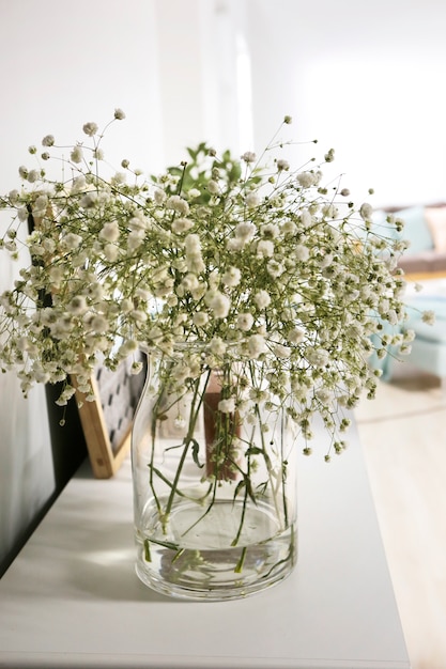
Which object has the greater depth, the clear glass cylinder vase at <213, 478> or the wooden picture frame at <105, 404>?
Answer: The wooden picture frame.
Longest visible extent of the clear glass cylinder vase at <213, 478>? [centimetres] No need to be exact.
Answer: Around 27 centimetres.
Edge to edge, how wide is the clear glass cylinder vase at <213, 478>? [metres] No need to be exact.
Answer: Around 0.17 metres.
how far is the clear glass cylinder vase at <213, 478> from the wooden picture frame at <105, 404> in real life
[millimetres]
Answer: Around 347 millimetres.
